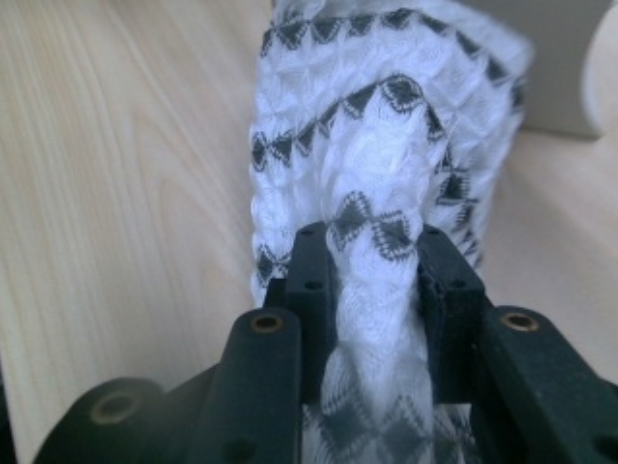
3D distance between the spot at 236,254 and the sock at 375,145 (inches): 3.3
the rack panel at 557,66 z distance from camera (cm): 14.7
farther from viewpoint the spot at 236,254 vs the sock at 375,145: spot at 236,254
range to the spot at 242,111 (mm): 189
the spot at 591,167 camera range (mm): 168
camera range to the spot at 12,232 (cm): 16.3
